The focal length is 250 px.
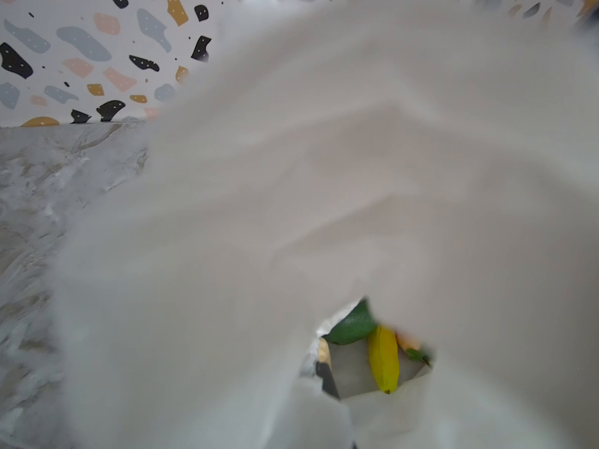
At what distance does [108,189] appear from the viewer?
0.400 meters

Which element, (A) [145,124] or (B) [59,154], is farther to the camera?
(A) [145,124]

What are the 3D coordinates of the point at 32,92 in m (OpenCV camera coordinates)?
(-0.432, -0.201, 0.453)

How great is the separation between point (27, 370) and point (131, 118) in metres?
0.427

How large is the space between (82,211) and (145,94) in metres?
0.255

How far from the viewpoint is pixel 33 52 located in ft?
1.383

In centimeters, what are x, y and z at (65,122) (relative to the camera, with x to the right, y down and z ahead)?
(-42.2, -17.3, 49.7)

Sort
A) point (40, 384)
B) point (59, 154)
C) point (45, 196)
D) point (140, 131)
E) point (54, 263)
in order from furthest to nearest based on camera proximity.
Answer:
point (140, 131), point (59, 154), point (45, 196), point (54, 263), point (40, 384)

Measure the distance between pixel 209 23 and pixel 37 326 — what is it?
1.594 feet

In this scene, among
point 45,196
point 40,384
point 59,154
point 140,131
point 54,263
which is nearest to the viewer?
point 40,384

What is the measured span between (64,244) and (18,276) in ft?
0.164

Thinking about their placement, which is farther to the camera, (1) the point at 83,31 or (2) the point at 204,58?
(2) the point at 204,58

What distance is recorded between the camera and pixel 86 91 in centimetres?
47.8

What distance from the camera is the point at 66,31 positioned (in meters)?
0.418

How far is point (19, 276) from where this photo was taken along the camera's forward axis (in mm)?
311

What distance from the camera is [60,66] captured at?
44.3 cm

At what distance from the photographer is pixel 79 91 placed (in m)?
0.473

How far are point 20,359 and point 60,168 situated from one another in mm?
267

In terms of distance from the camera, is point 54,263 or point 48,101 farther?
point 48,101

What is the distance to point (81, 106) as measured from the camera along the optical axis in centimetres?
48.9

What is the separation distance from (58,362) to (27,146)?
34.5 centimetres

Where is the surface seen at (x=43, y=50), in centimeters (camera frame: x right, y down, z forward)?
(-38.6, -24.6, 42.4)

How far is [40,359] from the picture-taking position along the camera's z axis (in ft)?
0.870
